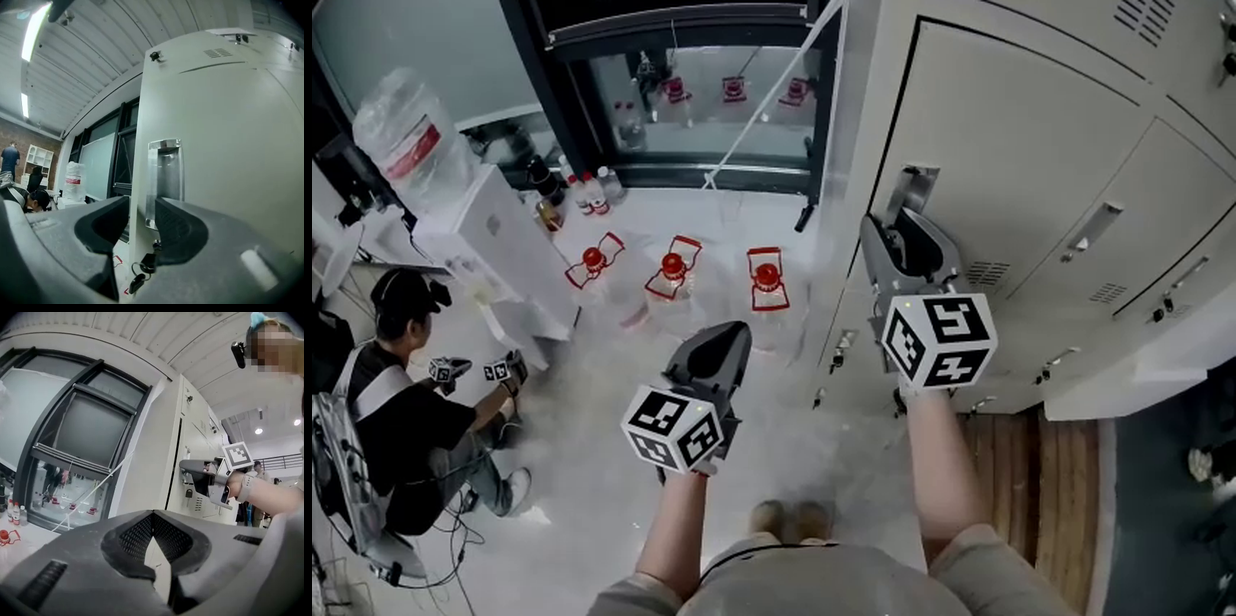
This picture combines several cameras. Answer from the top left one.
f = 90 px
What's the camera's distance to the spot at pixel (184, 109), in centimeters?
Approx. 13.9 cm
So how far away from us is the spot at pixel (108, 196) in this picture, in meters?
Approx. 1.060 m
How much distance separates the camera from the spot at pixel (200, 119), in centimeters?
Approx. 12.8 cm
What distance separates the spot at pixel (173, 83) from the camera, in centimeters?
Approx. 16.0 cm
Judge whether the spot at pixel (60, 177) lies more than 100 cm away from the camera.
Yes
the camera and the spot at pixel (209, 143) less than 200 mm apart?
Yes
